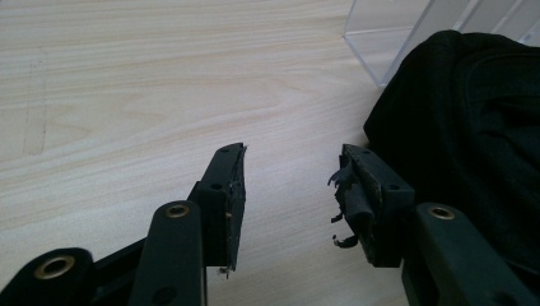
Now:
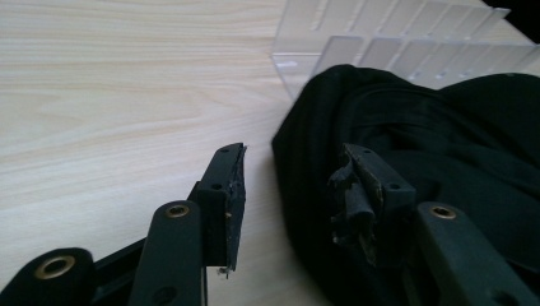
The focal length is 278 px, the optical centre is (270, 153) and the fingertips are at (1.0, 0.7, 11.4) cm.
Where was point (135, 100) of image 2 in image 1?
[212, 92]
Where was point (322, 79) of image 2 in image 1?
[432, 46]
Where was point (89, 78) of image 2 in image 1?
[167, 74]
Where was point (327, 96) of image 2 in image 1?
[444, 64]
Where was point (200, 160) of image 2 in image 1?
[286, 150]
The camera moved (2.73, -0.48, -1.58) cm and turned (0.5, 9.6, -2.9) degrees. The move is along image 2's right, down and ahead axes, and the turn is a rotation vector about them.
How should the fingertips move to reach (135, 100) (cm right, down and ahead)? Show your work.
In image 1: (212, 92)
Lens distortion: small
Corrected for the turn = (212, 92) rotated by (-0.5, -9.6, 2.9) degrees = (165, 87)
Shift in x = 165 − 135 = 30 px
Pixels from centre = 165 − 270 = -105 px
Depth = (focal length × move right − pixels from centre × move ahead) / shift = (278 × 2.73 − (-105) × (-1.58)) / 30 = (758.94 − 165.9) / 30 = 593.04 / 30 = 19.8 cm
Right of the camera = (x − centre x) × depth / focal length = (135 − 270) × 19.8 / 278 = -9.6 cm
Down from the camera = (y − centre y) × depth / focal length = (100 − 153) × 19.8 / 278 = -3.8 cm
Offset = (right, down, depth) − fingertips = (-9.6, -3.8, 19.8) − (1.0, 0.7, 11.4) = (-10.6, -4.5, 8.4) cm
Is that point where the fingertips would close? no
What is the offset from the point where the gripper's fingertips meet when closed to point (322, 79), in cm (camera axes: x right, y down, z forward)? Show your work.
In image 1: (432, 46)
Lens distortion: small
Corrected for the turn = (432, 46) rotated by (-0.5, -9.6, 2.9) degrees = (379, 64)
Shift in x = 379 − 322 = 57 px
Pixels from centre = 379 − 270 = 109 px
Depth = (focal length × move right − pixels from centre × move ahead) / shift = (278 × 2.73 − 109 × (-1.58)) / 57 = (758.94 − (-172.22)) / 57 = 931.16 / 57 = 16.3 cm
Right of the camera = (x − centre x) × depth / focal length = (322 − 270) × 16.3 / 278 = 3.0 cm
Down from the camera = (y − centre y) × depth / focal length = (79 − 153) × 16.3 / 278 = -4.3 cm
Offset = (right, down, depth) − fingertips = (3.0, -4.3, 16.3) − (1.0, 0.7, 11.4) = (2.0, -5.0, 4.9) cm
Is that point where the fingertips would close? no
